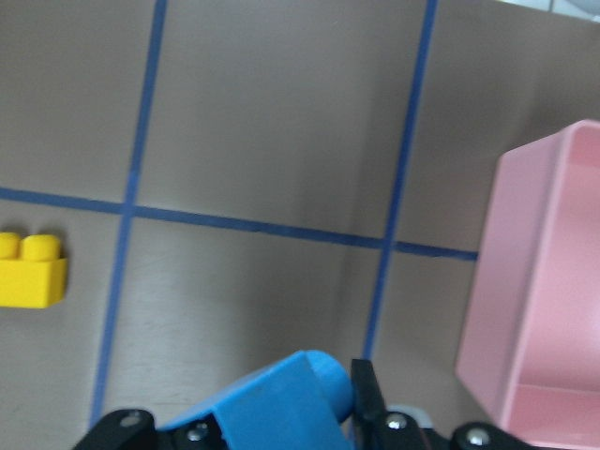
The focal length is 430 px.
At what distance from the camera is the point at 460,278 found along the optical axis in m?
0.420

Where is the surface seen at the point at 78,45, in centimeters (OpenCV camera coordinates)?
(-19.3, -15.7, 37.4)

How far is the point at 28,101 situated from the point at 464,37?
0.396 metres

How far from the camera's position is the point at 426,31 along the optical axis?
405mm

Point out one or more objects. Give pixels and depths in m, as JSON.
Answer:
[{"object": "blue block", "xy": [273, 409], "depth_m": 0.113}, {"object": "box wall", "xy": [526, 282], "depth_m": 0.330}]

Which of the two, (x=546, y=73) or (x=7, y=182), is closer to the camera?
(x=7, y=182)

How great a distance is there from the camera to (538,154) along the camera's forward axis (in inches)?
13.65

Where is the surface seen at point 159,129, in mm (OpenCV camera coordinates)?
(-126, -86, 385)

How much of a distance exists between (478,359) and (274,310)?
188 mm

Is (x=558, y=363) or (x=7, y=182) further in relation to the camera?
(x=558, y=363)

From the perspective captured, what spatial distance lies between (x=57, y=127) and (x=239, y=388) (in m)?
0.352

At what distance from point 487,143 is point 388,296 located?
174 mm

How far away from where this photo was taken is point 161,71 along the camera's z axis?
382 mm

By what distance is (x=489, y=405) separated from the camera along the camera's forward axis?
1.150 feet

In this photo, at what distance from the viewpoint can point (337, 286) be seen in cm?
40.9

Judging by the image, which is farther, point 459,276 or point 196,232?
point 459,276

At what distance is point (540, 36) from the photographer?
0.416 m

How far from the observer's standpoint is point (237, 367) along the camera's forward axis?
1.324 ft
